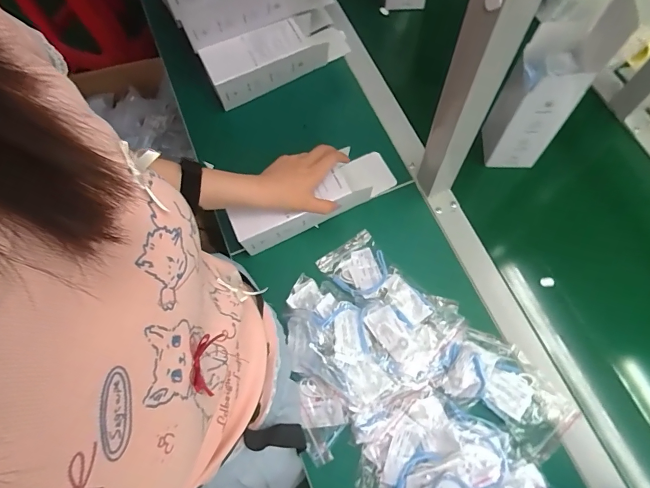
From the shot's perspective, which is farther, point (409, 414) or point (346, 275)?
point (346, 275)

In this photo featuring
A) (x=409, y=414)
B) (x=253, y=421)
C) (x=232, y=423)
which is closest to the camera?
(x=232, y=423)

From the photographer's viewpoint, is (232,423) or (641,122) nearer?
(232,423)

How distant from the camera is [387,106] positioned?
65.6 cm

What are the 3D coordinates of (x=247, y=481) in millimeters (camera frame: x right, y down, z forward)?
(-76, 234, 392)

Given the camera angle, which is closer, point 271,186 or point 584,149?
point 271,186

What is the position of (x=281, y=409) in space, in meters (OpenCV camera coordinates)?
(-0.046, 0.178, 0.427)

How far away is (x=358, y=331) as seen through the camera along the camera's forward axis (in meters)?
0.512

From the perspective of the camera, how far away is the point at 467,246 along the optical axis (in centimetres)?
57.1

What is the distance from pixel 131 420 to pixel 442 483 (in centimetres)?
37.8

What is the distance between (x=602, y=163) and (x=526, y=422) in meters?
0.434

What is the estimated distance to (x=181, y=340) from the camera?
23.4 centimetres

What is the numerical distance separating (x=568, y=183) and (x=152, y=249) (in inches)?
27.72

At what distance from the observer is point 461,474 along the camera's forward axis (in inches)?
17.14

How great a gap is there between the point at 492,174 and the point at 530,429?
490 mm

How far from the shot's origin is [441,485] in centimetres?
43.5

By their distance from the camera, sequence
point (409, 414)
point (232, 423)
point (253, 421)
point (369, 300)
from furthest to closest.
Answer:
point (369, 300), point (409, 414), point (253, 421), point (232, 423)

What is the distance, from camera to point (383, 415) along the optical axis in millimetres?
470

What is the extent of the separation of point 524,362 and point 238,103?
574 mm

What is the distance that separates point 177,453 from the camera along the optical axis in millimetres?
214

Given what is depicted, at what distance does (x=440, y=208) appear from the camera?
58.5cm

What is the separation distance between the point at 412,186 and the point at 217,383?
0.431 meters

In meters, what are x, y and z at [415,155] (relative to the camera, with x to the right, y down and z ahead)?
(0.142, -0.138, 0.613)
